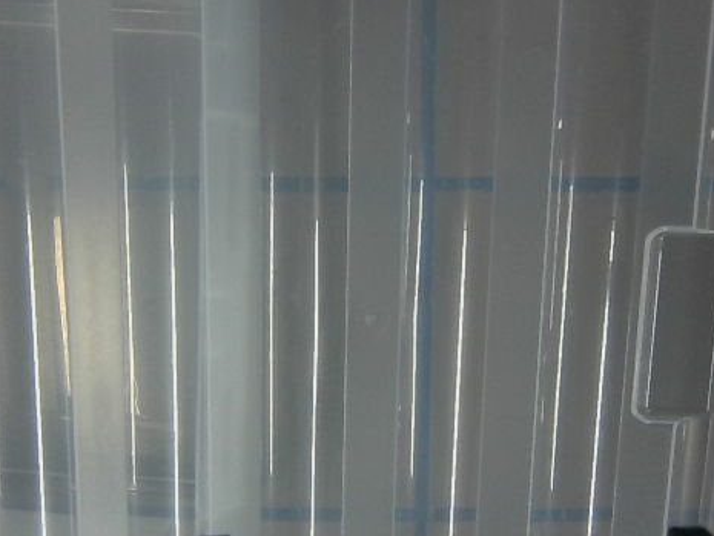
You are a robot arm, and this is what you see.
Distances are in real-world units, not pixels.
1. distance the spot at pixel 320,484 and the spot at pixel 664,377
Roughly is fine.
~10in
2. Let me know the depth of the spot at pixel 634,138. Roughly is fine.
The camera is 19in from the spot at pixel 634,138.
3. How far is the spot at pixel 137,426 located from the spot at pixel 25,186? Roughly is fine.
It's about 7in.
